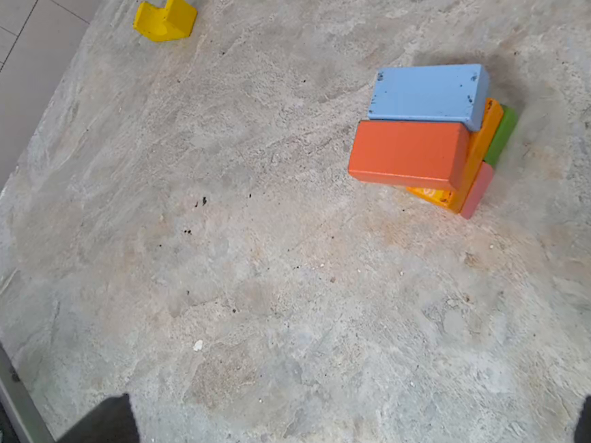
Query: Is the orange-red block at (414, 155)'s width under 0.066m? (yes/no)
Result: yes
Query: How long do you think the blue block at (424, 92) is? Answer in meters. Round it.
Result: 0.06
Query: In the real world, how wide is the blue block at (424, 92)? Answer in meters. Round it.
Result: 0.03
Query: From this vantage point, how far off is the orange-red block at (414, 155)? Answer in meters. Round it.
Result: 0.23
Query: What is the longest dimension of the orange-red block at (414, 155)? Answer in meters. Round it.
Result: 0.06
